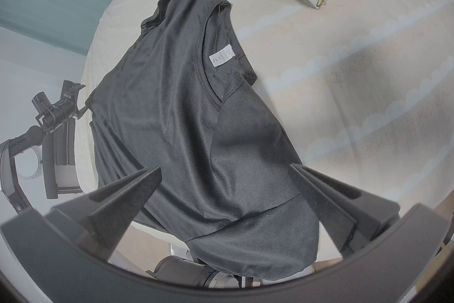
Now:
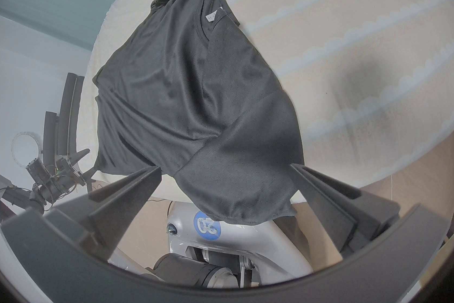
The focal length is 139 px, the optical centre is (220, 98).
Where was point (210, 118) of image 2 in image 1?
[221, 200]
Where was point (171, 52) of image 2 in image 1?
[167, 100]
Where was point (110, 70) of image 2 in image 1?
[102, 98]
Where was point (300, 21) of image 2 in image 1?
[337, 84]
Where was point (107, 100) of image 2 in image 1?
[101, 131]
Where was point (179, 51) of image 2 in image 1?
[178, 106]
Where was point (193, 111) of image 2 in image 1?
[202, 188]
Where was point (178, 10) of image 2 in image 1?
[173, 38]
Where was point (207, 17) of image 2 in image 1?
[212, 58]
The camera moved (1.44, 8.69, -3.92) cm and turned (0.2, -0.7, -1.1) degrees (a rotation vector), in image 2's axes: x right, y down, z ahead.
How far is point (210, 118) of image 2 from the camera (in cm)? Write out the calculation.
Same point in image 1: (221, 200)
Lens distortion: too large to triangulate
Estimated depth ~ 17.4 cm
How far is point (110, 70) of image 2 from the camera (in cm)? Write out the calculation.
Same point in image 1: (102, 98)
Lens distortion: too large to triangulate
Estimated depth ~ 39.4 cm
